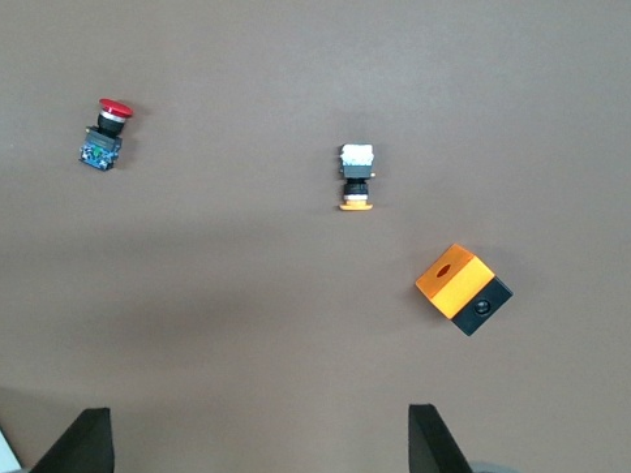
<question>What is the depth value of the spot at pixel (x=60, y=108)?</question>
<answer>0.586 metres</answer>
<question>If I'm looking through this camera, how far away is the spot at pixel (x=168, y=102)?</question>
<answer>0.592 metres</answer>
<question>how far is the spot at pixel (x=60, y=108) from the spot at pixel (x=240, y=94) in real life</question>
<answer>0.216 metres</answer>
